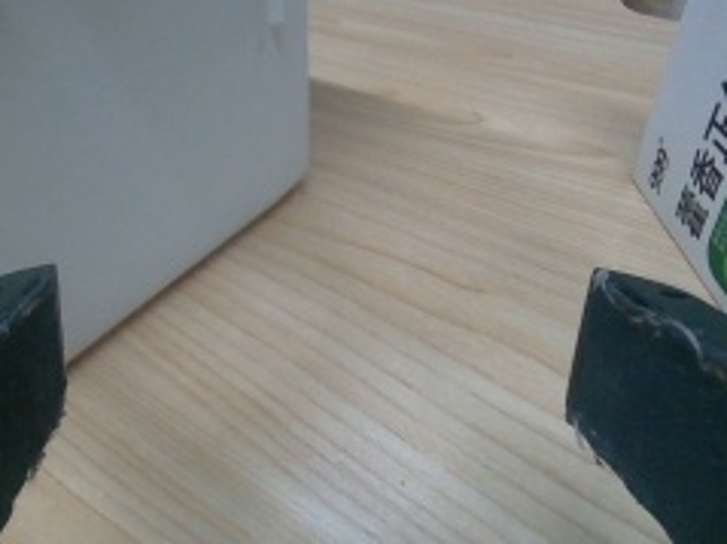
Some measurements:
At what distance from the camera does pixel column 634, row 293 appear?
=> 9.3 centimetres
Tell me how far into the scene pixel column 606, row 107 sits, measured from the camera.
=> 29.0 centimetres
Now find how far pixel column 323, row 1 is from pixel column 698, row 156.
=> 25.5 centimetres
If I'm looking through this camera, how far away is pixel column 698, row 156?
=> 20.6 centimetres
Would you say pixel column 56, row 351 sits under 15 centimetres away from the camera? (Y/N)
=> Y
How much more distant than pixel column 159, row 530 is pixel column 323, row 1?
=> 25.1 centimetres
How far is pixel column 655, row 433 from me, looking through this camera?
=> 8.7 centimetres
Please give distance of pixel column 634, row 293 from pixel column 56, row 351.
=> 7.8 centimetres
